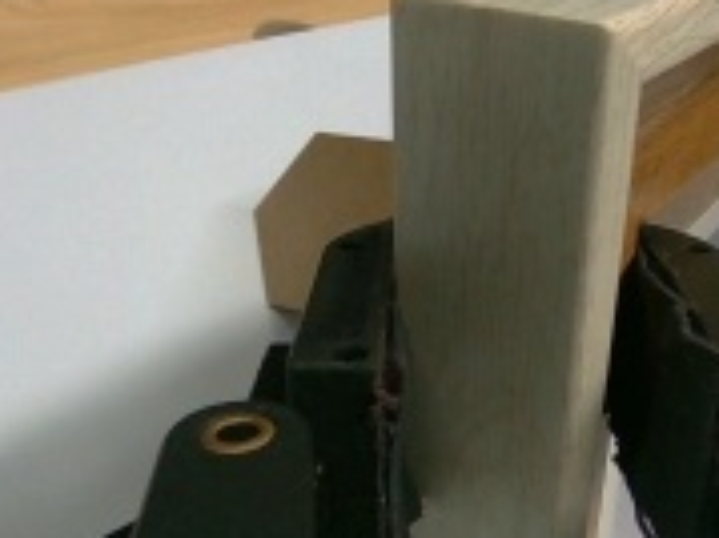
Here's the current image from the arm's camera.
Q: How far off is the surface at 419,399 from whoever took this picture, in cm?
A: 10 centimeters.
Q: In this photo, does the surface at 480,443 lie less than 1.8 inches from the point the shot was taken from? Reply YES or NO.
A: NO.
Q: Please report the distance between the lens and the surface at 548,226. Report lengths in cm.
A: 8 centimeters.
